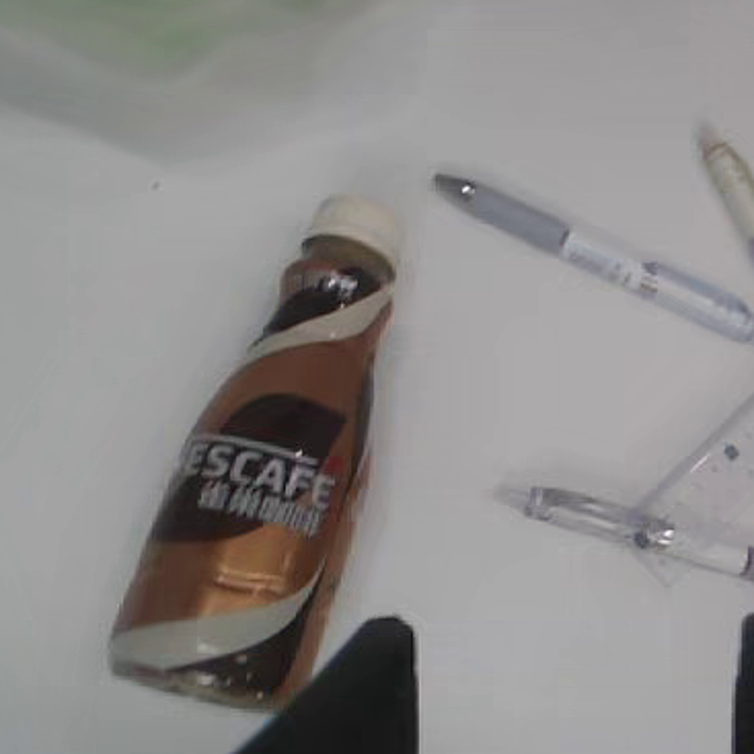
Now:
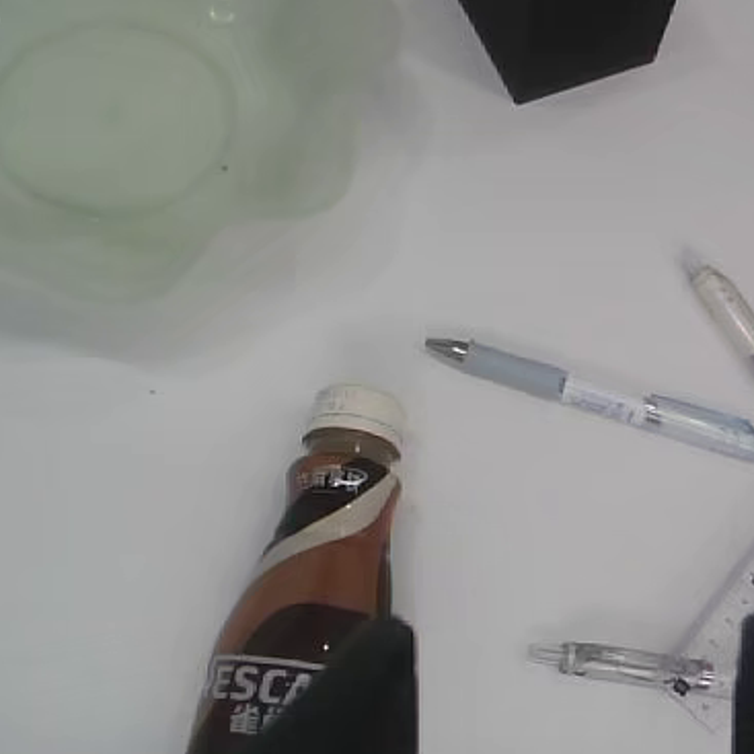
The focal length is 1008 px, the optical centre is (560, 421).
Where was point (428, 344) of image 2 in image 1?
[436, 179]
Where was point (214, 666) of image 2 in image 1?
[190, 445]
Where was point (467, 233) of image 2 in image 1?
[487, 76]
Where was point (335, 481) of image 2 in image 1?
[330, 284]
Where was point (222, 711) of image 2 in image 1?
[193, 486]
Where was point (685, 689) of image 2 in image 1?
[645, 544]
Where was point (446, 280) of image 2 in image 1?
[460, 119]
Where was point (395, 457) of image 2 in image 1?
[390, 277]
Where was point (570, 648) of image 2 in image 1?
[538, 491]
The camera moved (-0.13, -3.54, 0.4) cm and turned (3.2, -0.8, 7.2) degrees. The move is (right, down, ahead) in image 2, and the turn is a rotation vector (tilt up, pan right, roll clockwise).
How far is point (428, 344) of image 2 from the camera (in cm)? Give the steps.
Match in image 1: (436, 179)
Lens distortion: small
Corrected for the turn = (436, 179) rotated by (-3.2, 0.8, -7.2) degrees = (426, 254)
Disparity in y = 254 - 344 = -90 px
Pixels from centre = 254 - 421 = -167 px
Depth = (focal length · move down - pixels from centre · move ahead) / disparity = (1008 · (-3.54) - (-167) · 0.4) / (-90) = (-3568.32 - (-66.8)) / (-90) = -3501.52 / (-90) = 38.9 cm
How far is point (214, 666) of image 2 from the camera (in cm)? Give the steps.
Match in image 1: (190, 445)
Lens distortion: small
Corrected for the turn = (190, 445) rotated by (-3.2, 0.8, -7.2) degrees = (214, 546)
Disparity in y = 546 - 666 = -120 px
Pixels from centre = 546 - 421 = 125 px
Depth = (focal length · move down - pixels from centre · move ahead) / disparity = (1008 · (-3.54) - 125 · 0.4) / (-120) = (-3568.32 - 50) / (-120) = -3618.32 / (-120) = 30.2 cm
